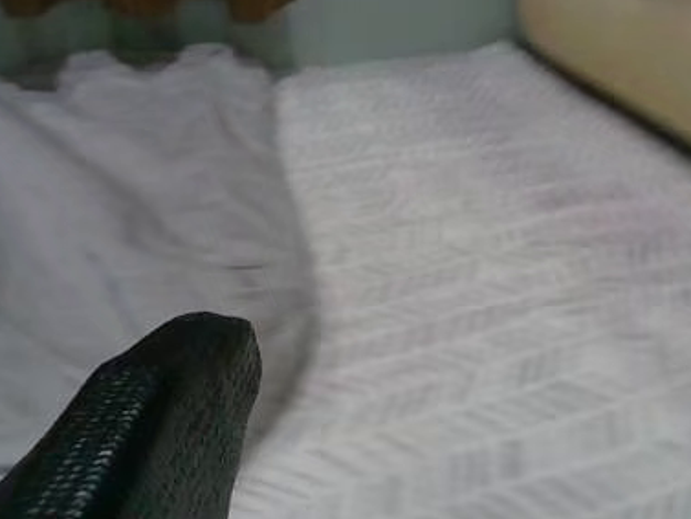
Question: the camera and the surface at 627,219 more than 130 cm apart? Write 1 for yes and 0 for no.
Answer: 0

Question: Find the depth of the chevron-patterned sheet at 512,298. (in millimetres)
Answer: 601

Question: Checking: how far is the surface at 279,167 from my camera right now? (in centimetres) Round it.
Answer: 81

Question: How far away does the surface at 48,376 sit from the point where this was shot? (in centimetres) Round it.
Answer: 52

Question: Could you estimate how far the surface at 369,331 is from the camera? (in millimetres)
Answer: 582

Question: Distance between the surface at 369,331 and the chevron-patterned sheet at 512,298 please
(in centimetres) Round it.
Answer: 12

